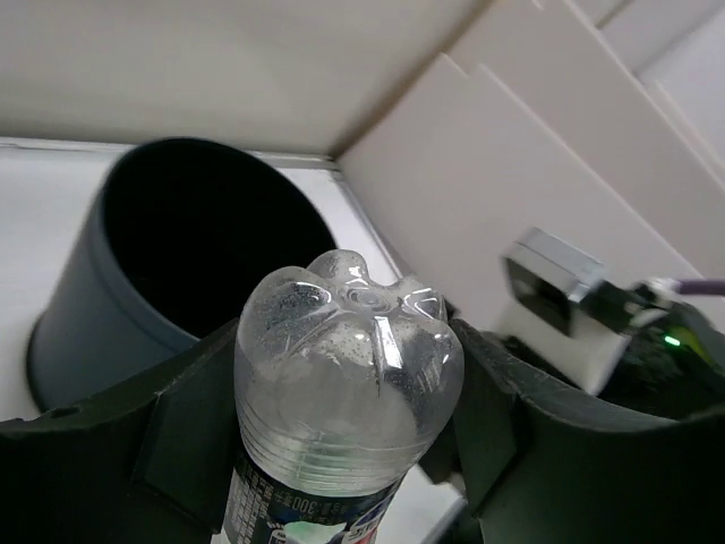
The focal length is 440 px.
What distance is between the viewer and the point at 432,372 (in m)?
0.11

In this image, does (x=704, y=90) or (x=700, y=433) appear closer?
(x=700, y=433)

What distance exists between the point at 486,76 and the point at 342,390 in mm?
909

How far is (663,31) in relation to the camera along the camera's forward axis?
118.8 centimetres

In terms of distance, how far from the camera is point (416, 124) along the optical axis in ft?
3.16

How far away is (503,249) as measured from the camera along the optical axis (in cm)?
89.0

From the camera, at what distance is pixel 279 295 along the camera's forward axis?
0.12 meters

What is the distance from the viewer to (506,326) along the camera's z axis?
0.25 m

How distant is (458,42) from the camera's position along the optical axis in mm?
893

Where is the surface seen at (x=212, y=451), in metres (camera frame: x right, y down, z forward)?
(-0.037, 0.042, 0.106)

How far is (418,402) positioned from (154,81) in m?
0.69

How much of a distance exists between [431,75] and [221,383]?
953 millimetres

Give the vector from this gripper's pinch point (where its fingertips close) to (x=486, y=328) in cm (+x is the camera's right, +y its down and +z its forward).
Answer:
(25.8, 8.8, 77.8)

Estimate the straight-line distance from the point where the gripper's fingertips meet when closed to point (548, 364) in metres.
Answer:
0.13

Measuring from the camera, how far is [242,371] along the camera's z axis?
0.11 metres

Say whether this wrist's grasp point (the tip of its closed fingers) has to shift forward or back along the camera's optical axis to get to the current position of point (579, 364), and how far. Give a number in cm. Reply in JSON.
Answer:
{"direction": "forward", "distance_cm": 7.1}

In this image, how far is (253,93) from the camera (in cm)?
76.2

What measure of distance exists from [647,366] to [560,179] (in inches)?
25.89

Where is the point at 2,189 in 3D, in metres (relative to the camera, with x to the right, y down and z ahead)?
(-0.434, -0.106, 0.525)

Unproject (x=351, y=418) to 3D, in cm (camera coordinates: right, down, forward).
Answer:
(-0.3, 3.3, 10.3)

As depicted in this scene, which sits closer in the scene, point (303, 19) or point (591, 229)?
point (303, 19)

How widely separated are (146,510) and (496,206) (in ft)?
2.90

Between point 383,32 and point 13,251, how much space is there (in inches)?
26.35

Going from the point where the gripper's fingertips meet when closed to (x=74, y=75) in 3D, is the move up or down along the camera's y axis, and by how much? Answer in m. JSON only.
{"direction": "up", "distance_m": 0.278}

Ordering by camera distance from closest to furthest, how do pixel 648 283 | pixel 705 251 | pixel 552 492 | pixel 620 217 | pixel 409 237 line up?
pixel 552 492
pixel 648 283
pixel 705 251
pixel 620 217
pixel 409 237

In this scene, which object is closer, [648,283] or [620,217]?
[648,283]

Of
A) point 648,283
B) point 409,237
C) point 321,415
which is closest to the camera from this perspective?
point 321,415
